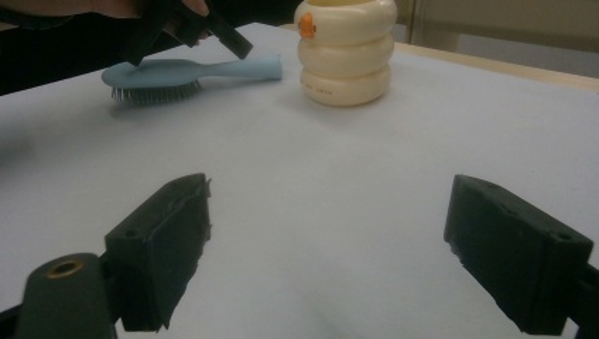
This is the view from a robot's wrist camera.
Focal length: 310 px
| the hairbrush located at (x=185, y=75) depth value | 37.4 centimeters |
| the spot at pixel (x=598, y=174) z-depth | 22.9 centimeters |
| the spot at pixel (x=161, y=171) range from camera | 27.2 centimeters |
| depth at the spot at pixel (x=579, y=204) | 20.8 centimeters |
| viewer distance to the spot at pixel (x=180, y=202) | 7.7 centimeters |
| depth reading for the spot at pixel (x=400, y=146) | 27.5 centimeters |
